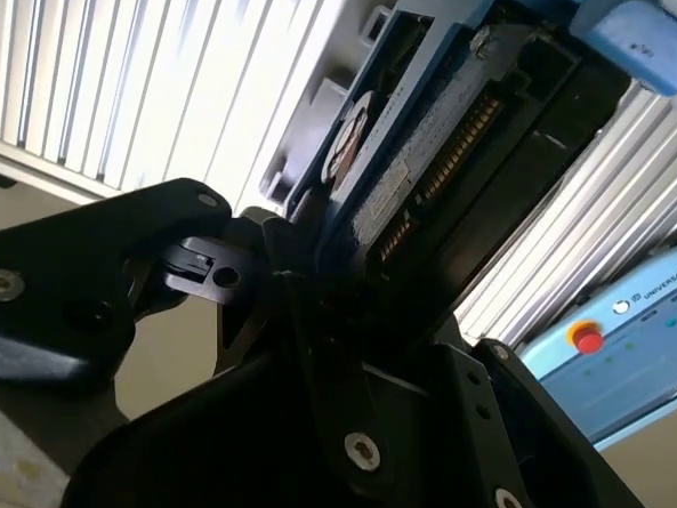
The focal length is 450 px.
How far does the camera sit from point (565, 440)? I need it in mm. 91 mm.
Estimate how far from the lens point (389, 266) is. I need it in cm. Maybe 9.8 cm.
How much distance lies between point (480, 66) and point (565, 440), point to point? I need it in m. That's roughly 0.078 m.
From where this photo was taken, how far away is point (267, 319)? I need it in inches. Its depth is about 3.6 in.
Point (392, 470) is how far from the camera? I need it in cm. Approximately 6.3 cm.
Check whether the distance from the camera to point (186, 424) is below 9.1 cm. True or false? True.
